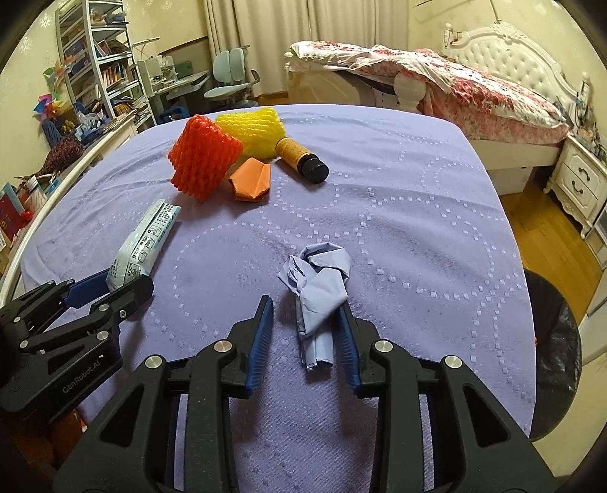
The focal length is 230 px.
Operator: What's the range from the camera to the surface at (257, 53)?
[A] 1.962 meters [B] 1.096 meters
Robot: A
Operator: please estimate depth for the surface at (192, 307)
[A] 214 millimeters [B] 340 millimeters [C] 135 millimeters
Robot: C
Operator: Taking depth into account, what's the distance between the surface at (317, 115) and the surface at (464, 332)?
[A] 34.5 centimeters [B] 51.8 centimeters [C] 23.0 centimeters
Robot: A
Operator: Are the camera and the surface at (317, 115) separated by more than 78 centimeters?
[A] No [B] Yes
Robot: A
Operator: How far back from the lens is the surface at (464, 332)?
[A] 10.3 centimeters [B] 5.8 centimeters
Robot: A
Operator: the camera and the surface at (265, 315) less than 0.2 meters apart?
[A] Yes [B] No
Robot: A
